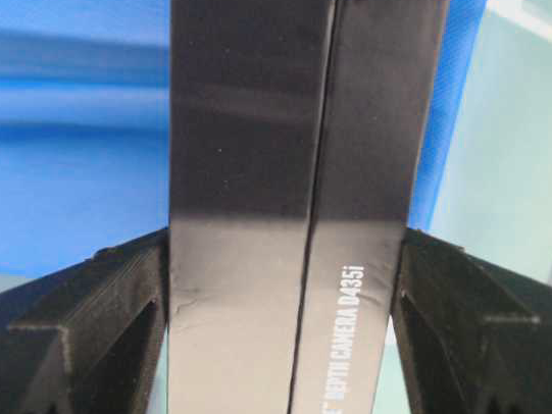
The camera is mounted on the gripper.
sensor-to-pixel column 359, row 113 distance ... 127 mm.
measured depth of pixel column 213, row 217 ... 136 mm.
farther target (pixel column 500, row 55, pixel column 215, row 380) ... Pixel column 500, row 55.
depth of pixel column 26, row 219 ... 273 mm.
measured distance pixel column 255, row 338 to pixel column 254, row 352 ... 4 mm.
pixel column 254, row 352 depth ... 150 mm.
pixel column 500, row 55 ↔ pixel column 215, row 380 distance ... 148 mm.
